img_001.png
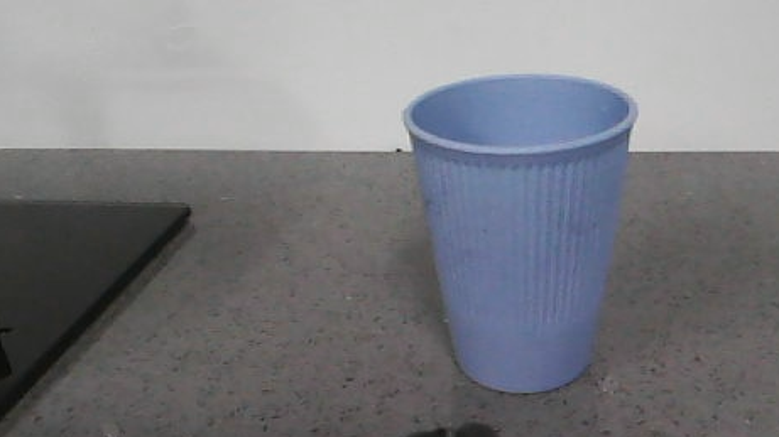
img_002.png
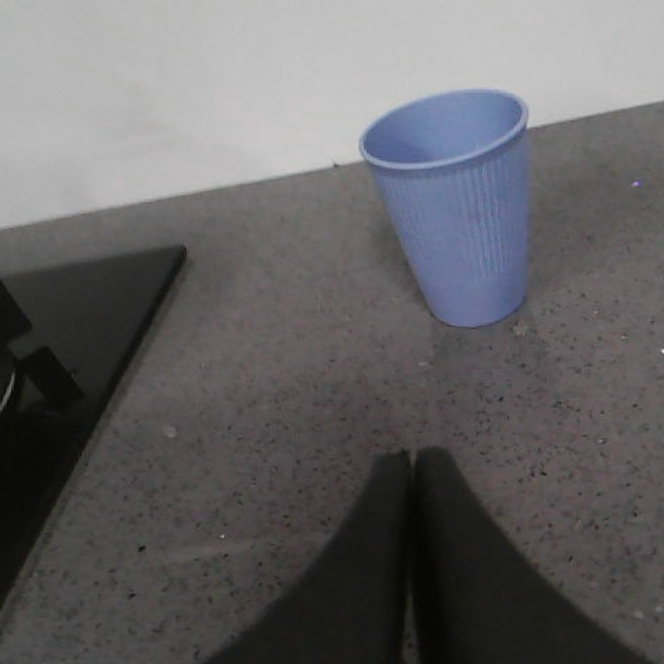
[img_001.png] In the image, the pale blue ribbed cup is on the right.
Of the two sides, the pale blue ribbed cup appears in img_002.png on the right.
